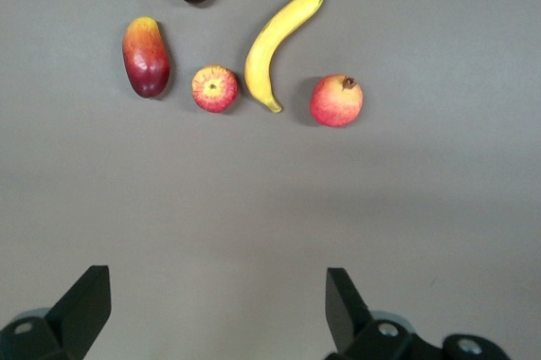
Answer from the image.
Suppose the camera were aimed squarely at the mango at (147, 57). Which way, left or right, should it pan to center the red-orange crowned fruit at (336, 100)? right
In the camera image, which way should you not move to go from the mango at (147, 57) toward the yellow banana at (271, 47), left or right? left
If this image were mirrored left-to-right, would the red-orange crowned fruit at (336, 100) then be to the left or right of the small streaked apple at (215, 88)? left
